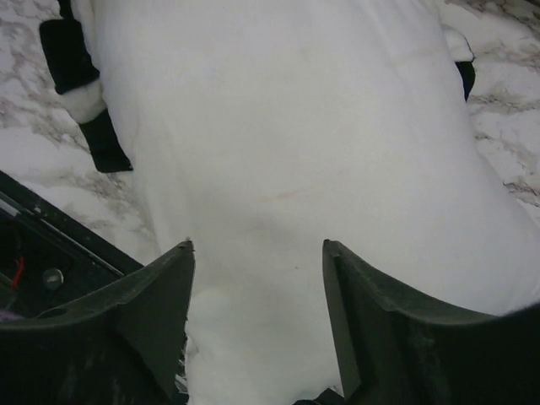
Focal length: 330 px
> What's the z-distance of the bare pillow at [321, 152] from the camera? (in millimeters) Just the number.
212
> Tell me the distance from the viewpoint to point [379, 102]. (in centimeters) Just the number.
21.2
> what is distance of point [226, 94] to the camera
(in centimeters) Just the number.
21.4
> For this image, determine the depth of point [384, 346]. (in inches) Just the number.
2.7
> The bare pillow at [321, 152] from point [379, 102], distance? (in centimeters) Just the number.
5.0
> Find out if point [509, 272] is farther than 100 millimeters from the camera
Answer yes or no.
Yes.
